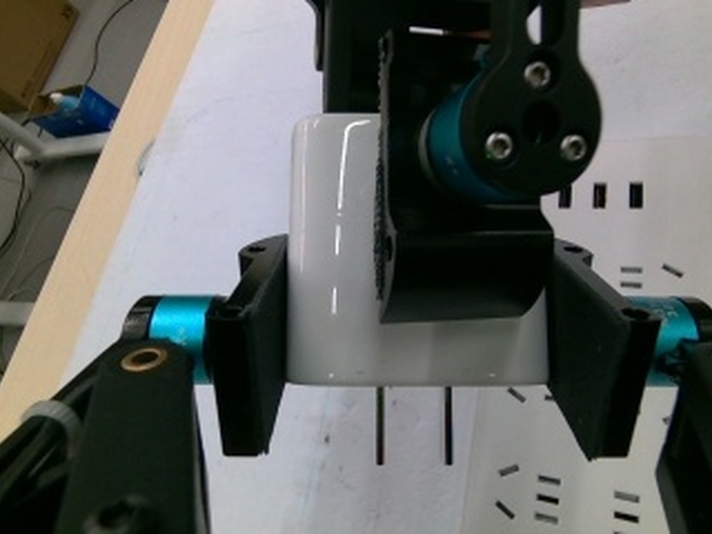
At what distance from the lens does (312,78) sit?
349 mm

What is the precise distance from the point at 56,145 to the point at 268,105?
5.349 ft

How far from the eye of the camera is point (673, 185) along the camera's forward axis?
0.196m

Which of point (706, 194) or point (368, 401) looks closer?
point (706, 194)

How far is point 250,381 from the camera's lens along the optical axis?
2.96 inches

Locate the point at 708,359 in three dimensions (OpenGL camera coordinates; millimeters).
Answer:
(50, -13, -66)

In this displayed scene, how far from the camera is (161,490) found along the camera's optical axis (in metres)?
0.049

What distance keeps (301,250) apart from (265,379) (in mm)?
26

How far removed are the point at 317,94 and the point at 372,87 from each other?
233 millimetres

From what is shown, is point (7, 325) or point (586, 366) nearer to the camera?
point (586, 366)

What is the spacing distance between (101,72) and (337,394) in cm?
203.9

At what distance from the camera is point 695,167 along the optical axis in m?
0.195

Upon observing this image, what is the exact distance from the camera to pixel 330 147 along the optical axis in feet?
0.305

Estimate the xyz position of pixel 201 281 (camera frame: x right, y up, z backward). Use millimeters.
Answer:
(-101, -9, -317)

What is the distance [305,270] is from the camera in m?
0.094

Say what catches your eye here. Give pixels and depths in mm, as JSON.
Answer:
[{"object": "white USB charger", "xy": [341, 256], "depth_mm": 94}]

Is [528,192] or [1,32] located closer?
[528,192]

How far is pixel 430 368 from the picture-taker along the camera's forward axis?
94mm
